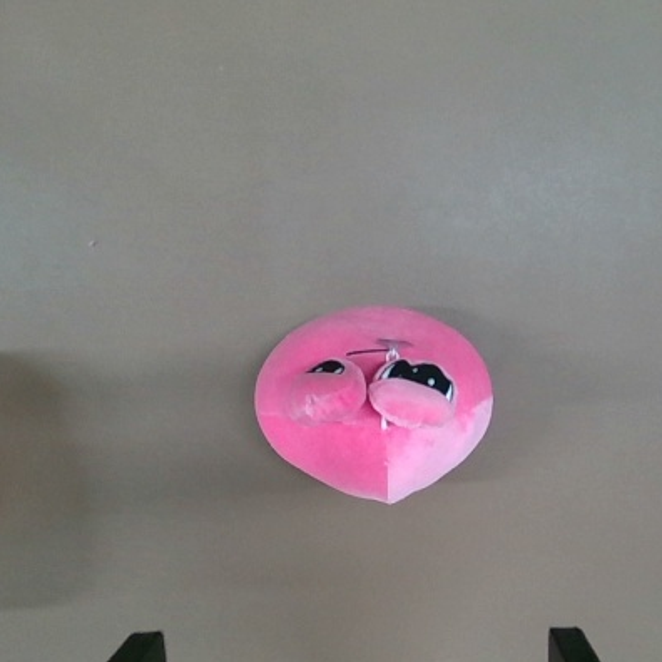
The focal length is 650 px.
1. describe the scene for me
A pink plush toy lies on a plain grey-beige surface, with soft shadows around it and a darker shadow at the left edge. Two dark gripper tips show at the bottom of the frame. Nothing else is on the surface apart from a tiny speck on the left.
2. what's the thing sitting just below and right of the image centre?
It's a pink plush toy with a rounded body and black-and-white eye details.
3. whats the distance gripper tips -> the toy at (376,403)
26.0 cm.
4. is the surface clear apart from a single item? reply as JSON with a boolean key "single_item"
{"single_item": true}
